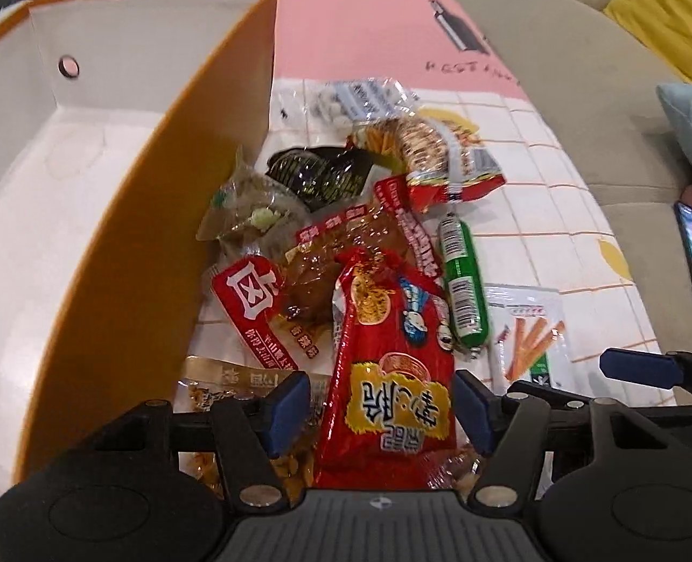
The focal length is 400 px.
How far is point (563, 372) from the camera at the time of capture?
0.729 ft

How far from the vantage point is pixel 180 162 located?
13.6 cm

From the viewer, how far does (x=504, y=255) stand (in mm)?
257

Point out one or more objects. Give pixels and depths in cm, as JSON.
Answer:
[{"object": "orange box", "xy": [125, 269], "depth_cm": 11.2}]

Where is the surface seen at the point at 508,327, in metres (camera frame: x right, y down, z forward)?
(0.099, 0.029, 0.231)

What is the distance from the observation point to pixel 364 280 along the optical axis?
17.7 cm

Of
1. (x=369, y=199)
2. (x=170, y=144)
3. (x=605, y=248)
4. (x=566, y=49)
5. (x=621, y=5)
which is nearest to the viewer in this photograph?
(x=170, y=144)

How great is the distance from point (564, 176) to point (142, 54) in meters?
0.352

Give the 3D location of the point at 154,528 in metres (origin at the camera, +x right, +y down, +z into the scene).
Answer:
(-0.031, 0.038, 0.049)

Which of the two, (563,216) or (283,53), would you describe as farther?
(283,53)

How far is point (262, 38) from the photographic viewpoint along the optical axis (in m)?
0.189

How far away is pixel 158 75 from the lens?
9.39 inches

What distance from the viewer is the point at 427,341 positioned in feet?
0.582

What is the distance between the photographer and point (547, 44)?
468 mm

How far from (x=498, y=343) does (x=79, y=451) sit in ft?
0.711

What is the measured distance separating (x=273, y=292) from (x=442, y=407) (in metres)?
0.092

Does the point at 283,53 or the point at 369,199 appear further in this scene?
the point at 283,53

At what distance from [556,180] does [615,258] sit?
0.275ft
